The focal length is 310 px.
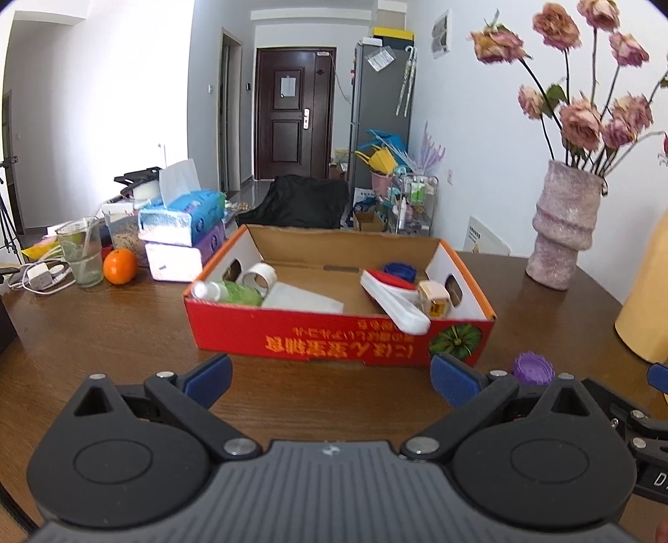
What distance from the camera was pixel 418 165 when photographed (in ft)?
7.843

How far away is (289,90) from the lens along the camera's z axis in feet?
12.887

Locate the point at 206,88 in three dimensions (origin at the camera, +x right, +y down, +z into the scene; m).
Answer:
(-1.237, -1.866, 2.473)

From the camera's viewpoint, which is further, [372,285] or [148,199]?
[148,199]

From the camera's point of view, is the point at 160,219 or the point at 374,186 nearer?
the point at 160,219

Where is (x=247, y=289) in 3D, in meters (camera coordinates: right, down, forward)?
(-0.098, 0.012, 0.351)

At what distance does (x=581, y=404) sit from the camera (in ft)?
0.214

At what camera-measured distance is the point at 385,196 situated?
2.460 meters

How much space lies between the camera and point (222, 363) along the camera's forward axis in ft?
0.398

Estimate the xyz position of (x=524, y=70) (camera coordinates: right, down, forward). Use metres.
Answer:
(0.755, -0.821, 0.851)

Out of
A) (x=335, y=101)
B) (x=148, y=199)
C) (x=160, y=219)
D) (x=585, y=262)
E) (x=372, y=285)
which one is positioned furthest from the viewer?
(x=335, y=101)

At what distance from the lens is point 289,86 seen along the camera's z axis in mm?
3902

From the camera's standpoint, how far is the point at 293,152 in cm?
437.9

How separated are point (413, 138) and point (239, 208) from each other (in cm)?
181.9

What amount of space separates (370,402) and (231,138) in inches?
159.16

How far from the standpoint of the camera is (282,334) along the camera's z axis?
0.307 m

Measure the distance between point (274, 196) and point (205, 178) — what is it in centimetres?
157.5

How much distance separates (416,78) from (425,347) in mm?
2873

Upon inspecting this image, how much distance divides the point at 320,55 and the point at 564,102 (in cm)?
451.4

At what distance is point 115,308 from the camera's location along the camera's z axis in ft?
1.243

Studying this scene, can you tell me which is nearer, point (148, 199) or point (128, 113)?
point (148, 199)

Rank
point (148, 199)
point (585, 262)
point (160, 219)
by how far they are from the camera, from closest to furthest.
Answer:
point (160, 219), point (148, 199), point (585, 262)

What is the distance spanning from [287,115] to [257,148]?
2.233ft
